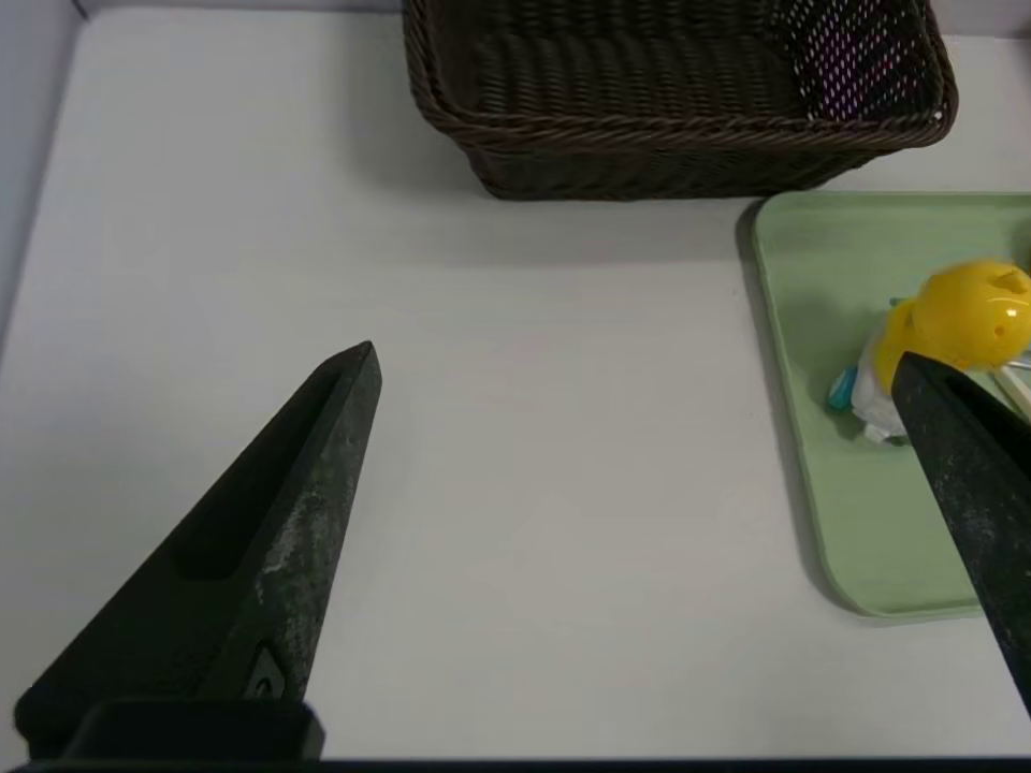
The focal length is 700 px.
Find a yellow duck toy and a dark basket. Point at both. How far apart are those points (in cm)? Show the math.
Yellow duck toy: at (966, 323), depth ~ 31.2 cm
Dark basket: at (598, 98), depth ~ 47.0 cm
Offset in the image plane ~ 23.4 cm
Depth offset = 47.0 - 31.2 = 15.8 cm
Straight-line distance = sqrt(offset in the image plane**2 + depth offset**2) = sqrt(23.4**2 + 15.8**2) = 28.2 cm
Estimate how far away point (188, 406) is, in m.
0.371
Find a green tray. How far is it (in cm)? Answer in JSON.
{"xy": [852, 248], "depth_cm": 45.2}
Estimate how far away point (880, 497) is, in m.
0.387
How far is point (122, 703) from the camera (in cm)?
5.9
